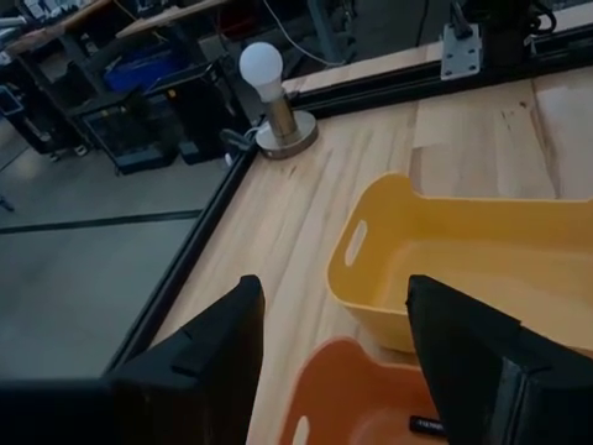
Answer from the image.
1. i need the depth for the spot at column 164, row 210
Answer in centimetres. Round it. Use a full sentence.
The distance from the camera to the spot at column 164, row 210 is 233 cm.
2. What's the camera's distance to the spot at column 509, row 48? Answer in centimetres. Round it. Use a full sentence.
Along the camera's viewing axis, the spot at column 509, row 48 is 50 cm out.
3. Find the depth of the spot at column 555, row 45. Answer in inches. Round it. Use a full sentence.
The spot at column 555, row 45 is at a depth of 20 in.
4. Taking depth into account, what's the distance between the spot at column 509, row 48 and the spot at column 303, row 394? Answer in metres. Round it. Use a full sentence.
Between the spot at column 509, row 48 and the spot at column 303, row 394, the distance is 0.49 m.
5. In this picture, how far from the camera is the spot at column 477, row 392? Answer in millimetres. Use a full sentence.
The depth of the spot at column 477, row 392 is 71 mm.
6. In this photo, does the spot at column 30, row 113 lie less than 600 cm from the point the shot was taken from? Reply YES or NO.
YES.
